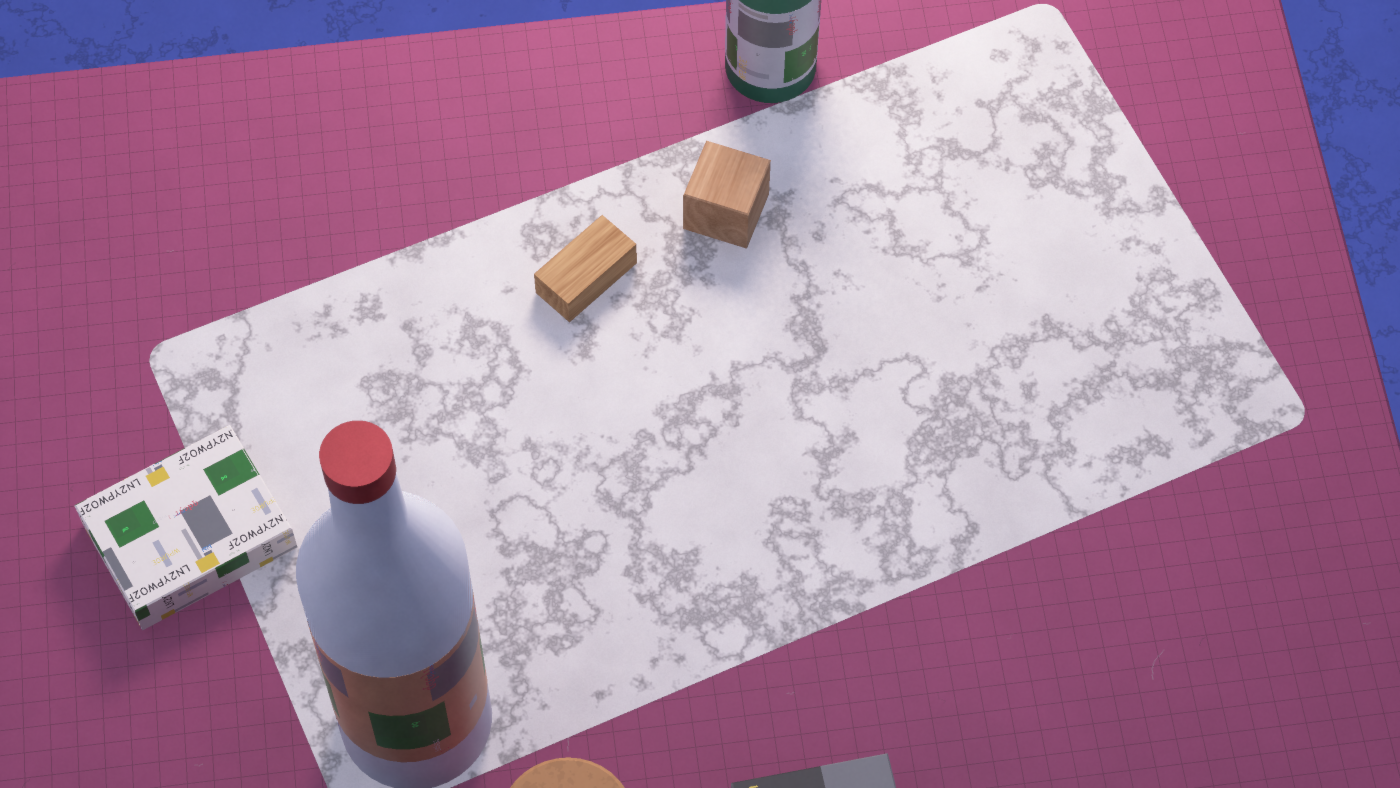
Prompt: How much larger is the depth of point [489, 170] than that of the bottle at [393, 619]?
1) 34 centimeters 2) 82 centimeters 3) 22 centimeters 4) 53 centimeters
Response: 1

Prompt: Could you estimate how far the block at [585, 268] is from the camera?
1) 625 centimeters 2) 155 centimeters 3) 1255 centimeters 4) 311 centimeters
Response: 2

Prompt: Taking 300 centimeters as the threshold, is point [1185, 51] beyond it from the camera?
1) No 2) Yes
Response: 1

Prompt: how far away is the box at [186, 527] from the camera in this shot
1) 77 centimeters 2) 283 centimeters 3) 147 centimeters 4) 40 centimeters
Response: 3

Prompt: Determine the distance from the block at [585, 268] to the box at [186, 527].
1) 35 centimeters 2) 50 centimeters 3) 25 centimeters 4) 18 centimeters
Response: 3

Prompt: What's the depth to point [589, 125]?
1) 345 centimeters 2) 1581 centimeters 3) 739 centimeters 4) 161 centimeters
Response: 4

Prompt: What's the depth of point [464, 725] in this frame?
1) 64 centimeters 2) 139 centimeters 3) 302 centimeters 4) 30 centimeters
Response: 2

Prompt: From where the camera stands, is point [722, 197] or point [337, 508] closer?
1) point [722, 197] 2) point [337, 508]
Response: 2

